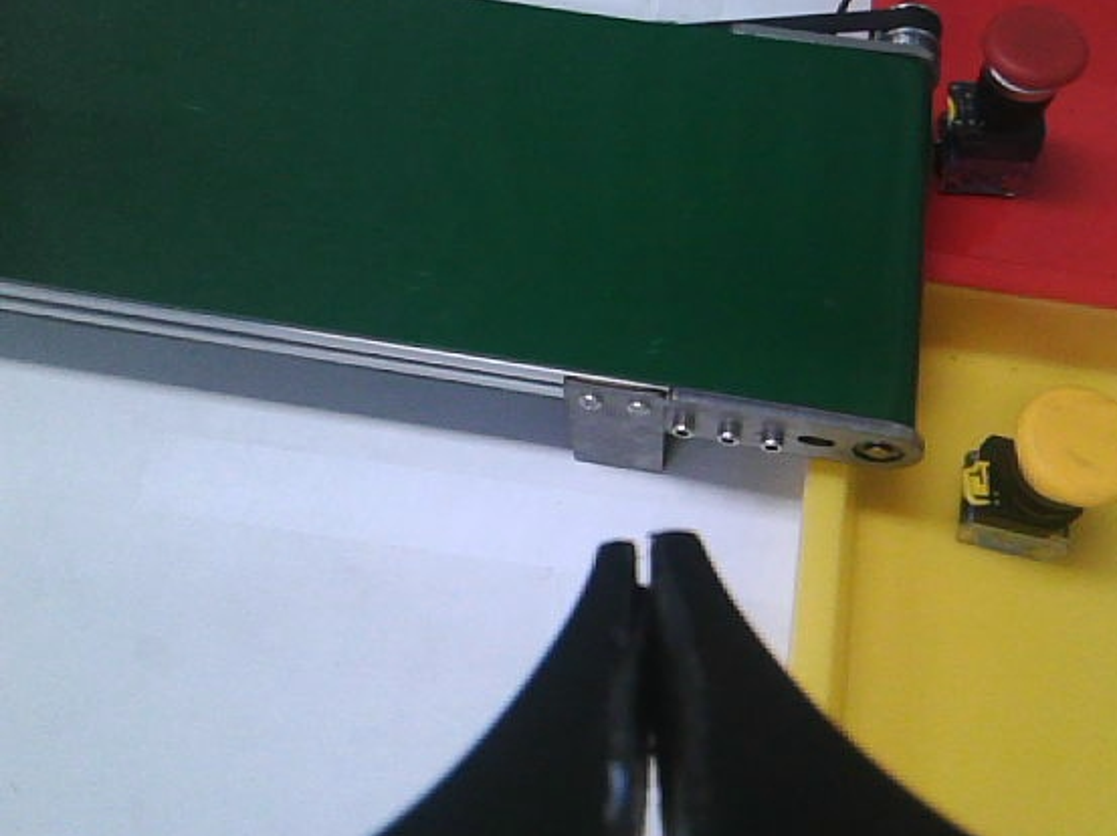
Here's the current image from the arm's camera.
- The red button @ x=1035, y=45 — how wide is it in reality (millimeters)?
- approx. 36 millimeters
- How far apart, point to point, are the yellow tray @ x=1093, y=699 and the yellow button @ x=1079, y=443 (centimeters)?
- approx. 9.9 centimeters
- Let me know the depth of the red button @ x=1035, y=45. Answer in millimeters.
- approx. 364 millimeters
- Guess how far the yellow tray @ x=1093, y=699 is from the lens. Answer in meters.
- approx. 0.335 meters
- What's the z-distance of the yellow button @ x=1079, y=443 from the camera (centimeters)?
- approx. 29.8 centimeters
